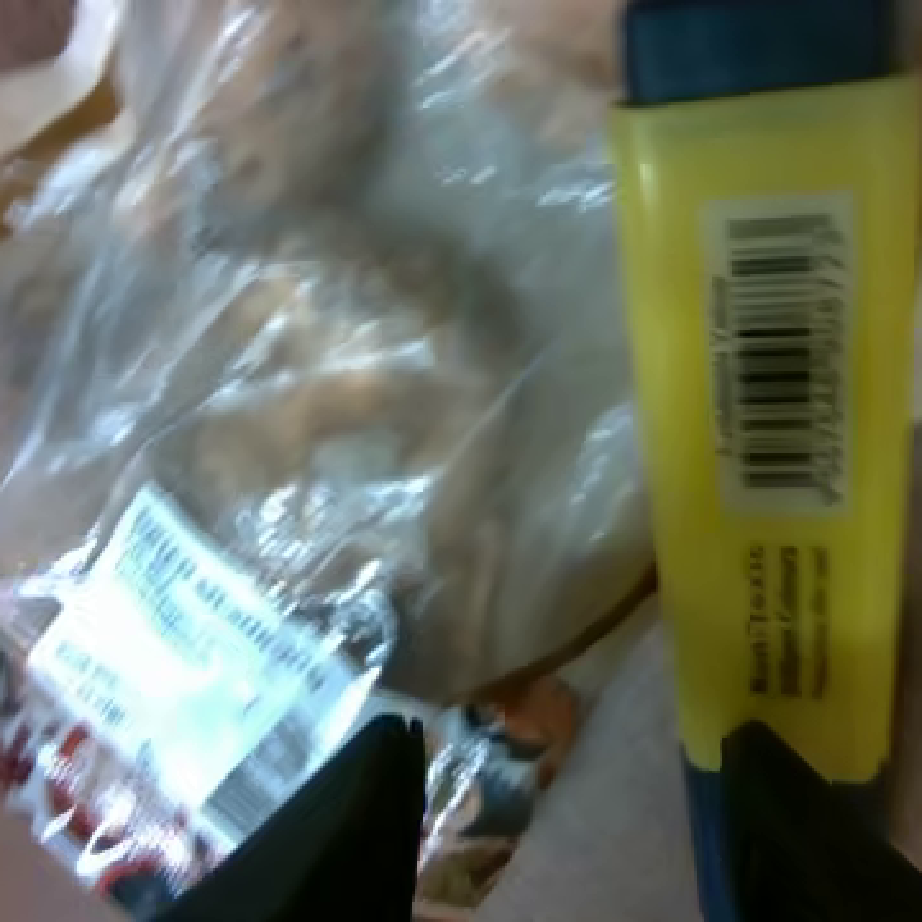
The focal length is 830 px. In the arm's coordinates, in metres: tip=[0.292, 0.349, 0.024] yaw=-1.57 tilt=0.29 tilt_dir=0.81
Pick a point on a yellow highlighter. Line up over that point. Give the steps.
Yellow highlighter: pixel (772, 119)
Going straight down, the gripper lands at: (606, 687)
Error right in the picture ~ 0.018 m
Error up in the picture ~ 0.068 m
Picture right, in the arm's axes = (cos(yaw), sin(yaw)) = (cos(-1.57), sin(-1.57)) = (0.001, -1.000)
Picture up, in the arm's axes = (-sin(yaw), cos(yaw)) = (1.000, 0.001)
Move = error right * picture right + error up * picture up = 0.018 * (0.001, -1.000) + 0.068 * (1.000, 0.001) = (0.068, -0.018) m
New position = tip + move = (0.292, 0.349) + (0.068, -0.018) = (0.360, 0.331) m
Length of the move = sqrt(0.068**2 + (-0.018)**2) = 0.070 m
Lined up before moving (within 0.02 m)? 0.070 >= 0.02, so no
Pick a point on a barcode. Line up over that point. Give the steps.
Barcode: pixel (782, 285)
Going straight down, the gripper lands at: (606, 687)
Error right in the picture ~ 0.019 m
Error up in the picture ~ 0.053 m
Picture right, in the arm's axes = (cos(yaw), sin(yaw)) = (cos(-1.57), sin(-1.57)) = (0.001, -1.000)
Picture up, in the arm's axes = (-sin(yaw), cos(yaw)) = (1.000, 0.001)
Move = error right * picture right + error up * picture up = 0.019 * (0.001, -1.000) + 0.053 * (1.000, 0.001) = (0.053, -0.019) m
New position = tip + move = (0.292, 0.349) + (0.053, -0.019) = (0.345, 0.330) m
Length of the move = sqrt(0.053**2 + (-0.019)**2) = 0.056 m
Lined up before moving (within 0.02 m)? 0.056 >= 0.02, so no
